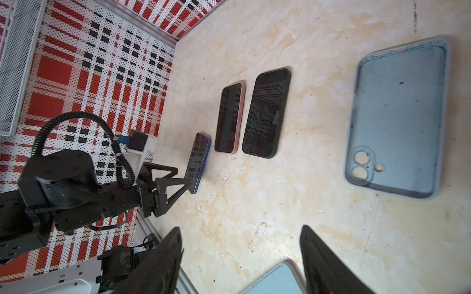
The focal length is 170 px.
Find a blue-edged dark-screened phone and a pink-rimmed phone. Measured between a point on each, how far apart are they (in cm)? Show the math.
Blue-edged dark-screened phone: pixel (202, 143), depth: about 42.9 cm
Pink-rimmed phone: pixel (231, 107), depth: about 36.7 cm
Offset in the image plane: about 10.9 cm
Depth offset = 42.9 - 36.7 = 6.2 cm
Total distance = sqrt(offset in the image plane^2 + depth offset^2) = sqrt(10.9^2 + 6.2^2) = 12.5 cm
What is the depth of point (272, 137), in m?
0.277
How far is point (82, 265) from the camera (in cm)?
38.4
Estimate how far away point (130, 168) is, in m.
0.283
